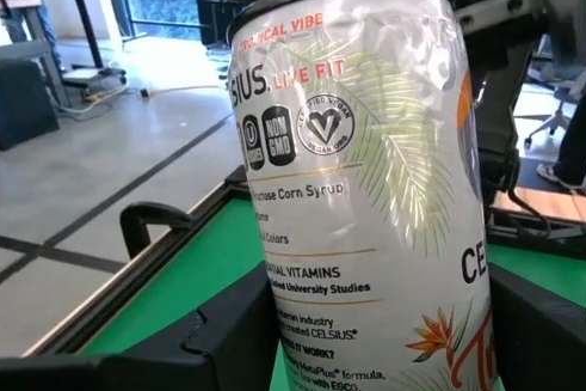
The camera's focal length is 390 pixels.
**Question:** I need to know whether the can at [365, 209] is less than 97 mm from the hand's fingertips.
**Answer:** yes

